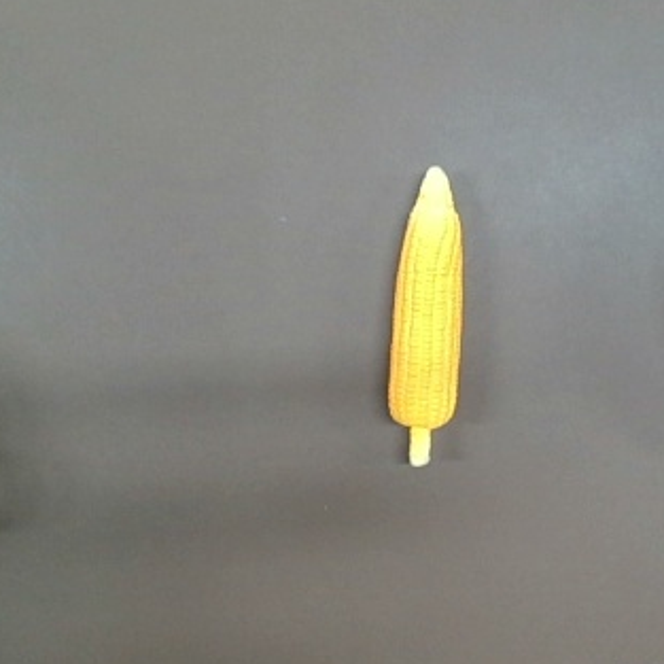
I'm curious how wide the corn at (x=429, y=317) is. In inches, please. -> 1.9 in.
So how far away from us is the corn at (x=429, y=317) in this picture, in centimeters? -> 55.2 cm.
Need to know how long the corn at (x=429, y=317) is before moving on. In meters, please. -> 0.208 m.
